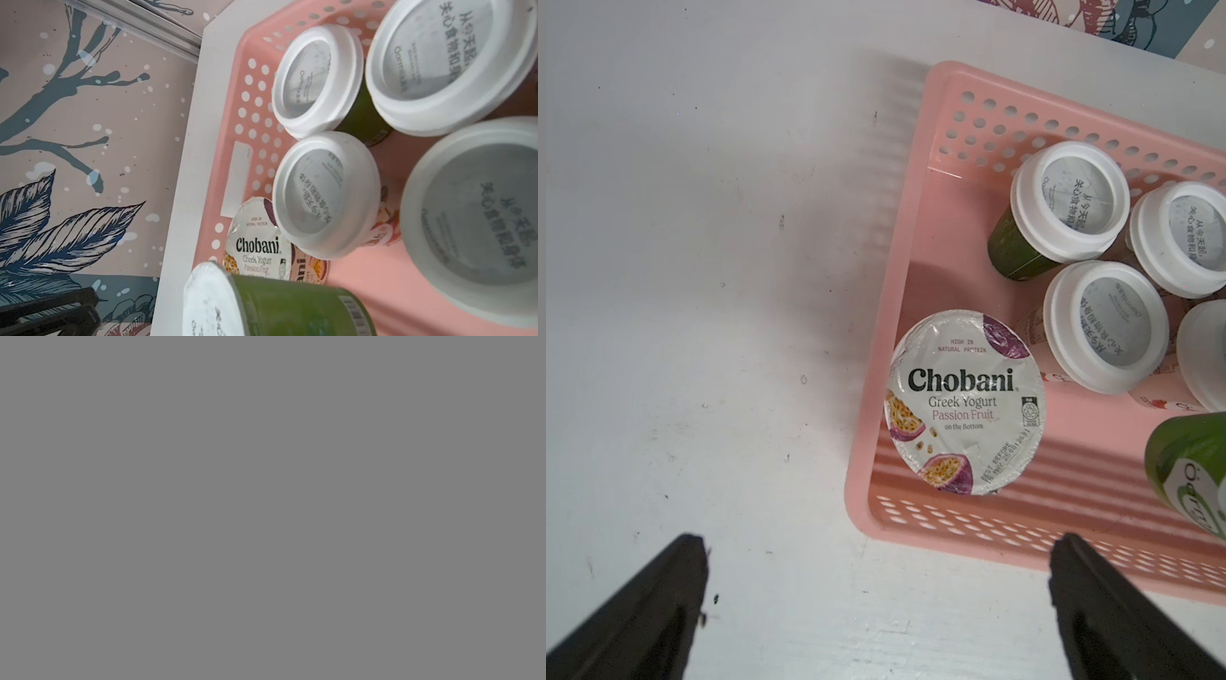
Prompt: What's the depth of the spot at column 81, row 256 in this frame?
[A] 1140 mm
[B] 534 mm
[C] 117 mm
[D] 250 mm
Response: [B] 534 mm

Prompt: Okay, the spot at column 27, row 126 versus the spot at column 490, row 146: which one's closer to the camera?
[A] the spot at column 490, row 146
[B] the spot at column 27, row 126
Response: [A] the spot at column 490, row 146

Prompt: How far from the camera would you say the spot at column 274, row 311 is?
[A] 217 mm
[B] 472 mm
[C] 100 mm
[D] 1026 mm
Response: [C] 100 mm

Prompt: Not the pixel distance, the real one: how far is the spot at column 81, row 256 from the spot at column 490, row 146?
[A] 250 mm
[B] 950 mm
[C] 609 mm
[D] 390 mm
Response: [C] 609 mm

Prompt: Tell me the distance from the viewpoint to the spot at column 401, row 47.
[A] 81 mm
[B] 39 mm
[C] 169 mm
[D] 19 mm
Response: [C] 169 mm

Prompt: How far away does the spot at column 353, row 222 sit from the point where this was shot?
[A] 89 mm
[B] 168 mm
[C] 48 mm
Response: [B] 168 mm

Prompt: how far away is the spot at column 353, row 222 from the spot at column 27, row 126
[A] 561 mm
[B] 1123 mm
[C] 793 mm
Response: [A] 561 mm

Prompt: Distance of the spot at column 115, row 52 from the lens?
[A] 305 mm
[B] 82 mm
[C] 588 mm
[D] 158 mm
Response: [C] 588 mm

